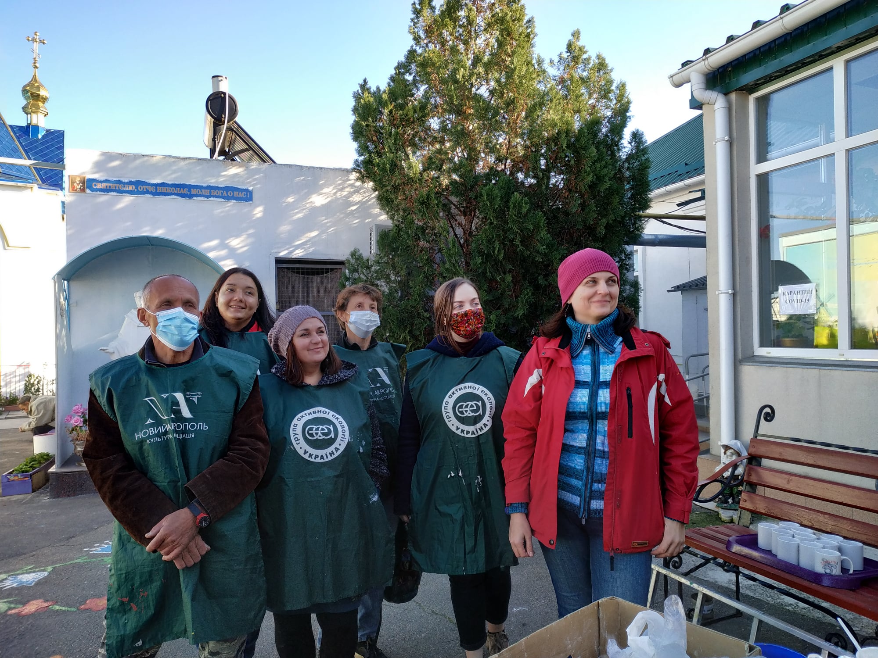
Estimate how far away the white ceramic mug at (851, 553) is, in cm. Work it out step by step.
Edges: (854, 540), (854, 570)
Actual size ≈ 13.2 cm
Size in the image = 570 − 540 = 30 px
Focal length ≈ 580 px
Distance = focal length × actual size ÷ size in the image = 580 × 13.2 ÷ 30 = 255.2 cm
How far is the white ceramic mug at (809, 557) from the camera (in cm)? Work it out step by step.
Edges: (810, 540), (810, 571)
Actual size ≈ 13.6 cm
Size in the image = 571 − 540 = 31 px
Distance = focal length × actual size ÷ size in the image = 580 × 13.6 ÷ 31 = 254.5 cm
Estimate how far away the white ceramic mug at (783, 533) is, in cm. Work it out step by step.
Edges: (790, 528), (771, 551)
Actual size ≈ 14.5 cm
Size in the image = √((790 − 771)² + (551 − 528)²) = 30 px
Distance = focal length × actual size ÷ size in the image = 580 × 14.5 ÷ 30 = 280.3 cm
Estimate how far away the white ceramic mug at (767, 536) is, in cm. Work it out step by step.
Edges: (767, 522), (767, 550)
Actual size ≈ 13.9 cm
Size in the image = 550 − 522 = 28 px
Distance = focal length × actual size ÷ size in the image = 580 × 13.9 ÷ 28 = 287.9 cm
